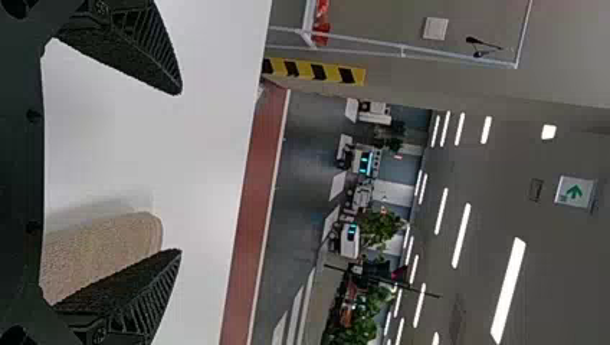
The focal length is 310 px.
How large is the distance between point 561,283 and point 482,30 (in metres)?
2.337

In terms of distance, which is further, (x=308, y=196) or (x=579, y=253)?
(x=308, y=196)

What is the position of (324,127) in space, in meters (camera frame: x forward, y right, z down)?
(4.950, 0.305, -0.699)

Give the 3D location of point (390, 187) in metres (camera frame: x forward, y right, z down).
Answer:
(11.685, 3.202, 0.613)

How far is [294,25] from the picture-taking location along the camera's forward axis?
202.9 centimetres

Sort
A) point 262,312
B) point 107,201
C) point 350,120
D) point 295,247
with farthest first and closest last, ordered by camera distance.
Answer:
1. point 350,120
2. point 295,247
3. point 262,312
4. point 107,201

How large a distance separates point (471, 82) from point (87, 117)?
1.979 meters

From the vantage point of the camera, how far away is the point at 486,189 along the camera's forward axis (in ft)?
16.847

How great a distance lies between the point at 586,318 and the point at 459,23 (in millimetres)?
2361

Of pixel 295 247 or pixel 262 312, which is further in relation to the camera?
pixel 295 247

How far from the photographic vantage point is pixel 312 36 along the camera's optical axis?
1.845 m

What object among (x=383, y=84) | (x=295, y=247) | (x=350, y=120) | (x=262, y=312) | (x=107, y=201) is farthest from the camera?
(x=350, y=120)

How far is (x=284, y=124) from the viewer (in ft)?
10.224

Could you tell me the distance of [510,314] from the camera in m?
3.445

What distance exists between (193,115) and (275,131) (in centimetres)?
263.0

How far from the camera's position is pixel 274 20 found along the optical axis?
206.9 cm

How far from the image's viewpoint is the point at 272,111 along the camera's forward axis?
9.317 ft

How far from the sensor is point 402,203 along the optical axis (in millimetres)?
11566

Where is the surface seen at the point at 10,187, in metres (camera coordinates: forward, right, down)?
(0.101, -0.096, 0.005)

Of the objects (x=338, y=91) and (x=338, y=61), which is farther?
(x=338, y=91)

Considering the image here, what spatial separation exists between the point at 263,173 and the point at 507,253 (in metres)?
3.233

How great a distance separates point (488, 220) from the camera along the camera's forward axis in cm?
475.0

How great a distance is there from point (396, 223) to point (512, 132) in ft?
17.728
